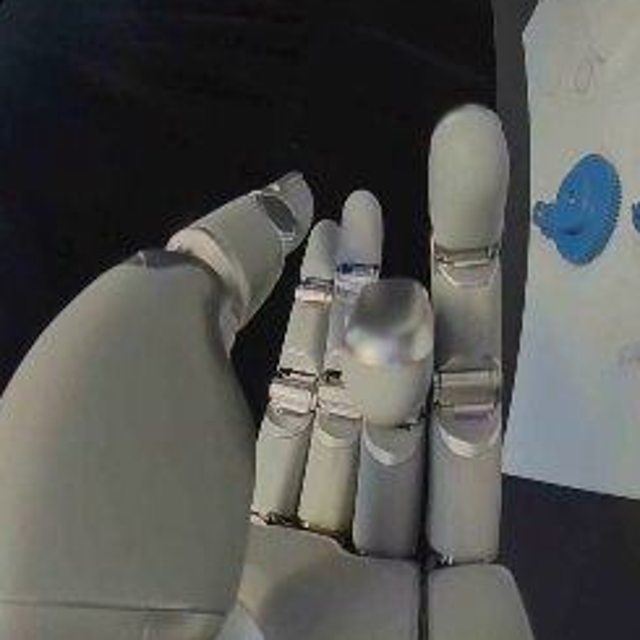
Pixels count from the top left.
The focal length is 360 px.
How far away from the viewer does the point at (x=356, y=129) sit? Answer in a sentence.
In this image, the depth of the point at (x=356, y=129) is roughly 61.0 cm.

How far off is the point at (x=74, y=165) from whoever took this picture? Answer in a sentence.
Measured from the camera, the point at (x=74, y=165) is 60.1 cm away.

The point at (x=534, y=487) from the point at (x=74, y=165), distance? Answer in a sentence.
The direct distance between the point at (x=534, y=487) and the point at (x=74, y=165) works out to 84.1 cm.

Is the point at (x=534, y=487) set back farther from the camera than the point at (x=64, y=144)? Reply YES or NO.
NO

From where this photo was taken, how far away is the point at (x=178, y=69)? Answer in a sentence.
The distance between the lens and the point at (x=178, y=69) is 64.3 cm.

